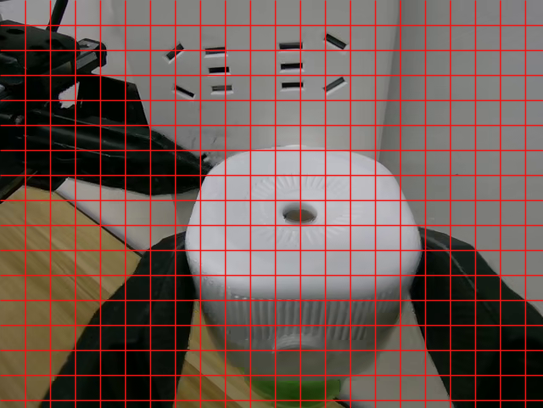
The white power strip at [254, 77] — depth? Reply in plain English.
The depth is 10.9 cm.

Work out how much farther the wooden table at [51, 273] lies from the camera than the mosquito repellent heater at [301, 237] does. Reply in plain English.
The wooden table at [51, 273] is farther by 31.9 cm.

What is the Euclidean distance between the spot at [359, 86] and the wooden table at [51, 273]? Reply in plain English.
I'd say 42.7 cm.

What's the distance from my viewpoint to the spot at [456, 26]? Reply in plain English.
Looks like 10.9 cm.

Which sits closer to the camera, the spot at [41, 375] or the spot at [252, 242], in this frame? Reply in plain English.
the spot at [252, 242]

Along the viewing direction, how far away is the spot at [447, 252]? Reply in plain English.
Close to 7.8 cm.

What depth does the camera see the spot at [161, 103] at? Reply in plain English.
12.0 cm or so.

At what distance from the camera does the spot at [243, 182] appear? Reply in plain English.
Estimated at 9.2 cm.

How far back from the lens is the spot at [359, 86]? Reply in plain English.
About 10.8 cm from the camera.

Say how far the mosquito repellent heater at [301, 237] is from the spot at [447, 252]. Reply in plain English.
approx 3.5 cm

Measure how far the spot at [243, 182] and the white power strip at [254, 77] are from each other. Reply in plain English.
Just about 3.9 cm.

